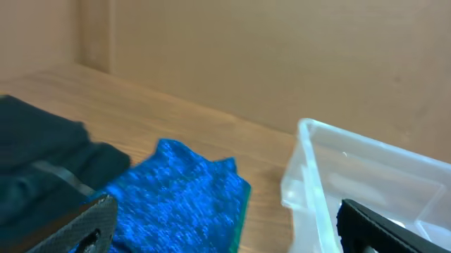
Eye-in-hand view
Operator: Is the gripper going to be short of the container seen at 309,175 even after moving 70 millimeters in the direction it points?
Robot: Yes.
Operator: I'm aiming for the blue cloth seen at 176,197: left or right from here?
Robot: Left.
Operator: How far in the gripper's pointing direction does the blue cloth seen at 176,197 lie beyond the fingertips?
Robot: 15.1 centimeters.
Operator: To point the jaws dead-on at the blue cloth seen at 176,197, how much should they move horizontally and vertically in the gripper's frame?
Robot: 6.4 centimeters left, then 13.6 centimeters down.
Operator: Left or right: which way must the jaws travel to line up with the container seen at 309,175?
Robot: Right.
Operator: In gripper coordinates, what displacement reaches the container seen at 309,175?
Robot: 10.1 centimeters right, then 10.2 centimeters down, then 15.3 centimeters forward.
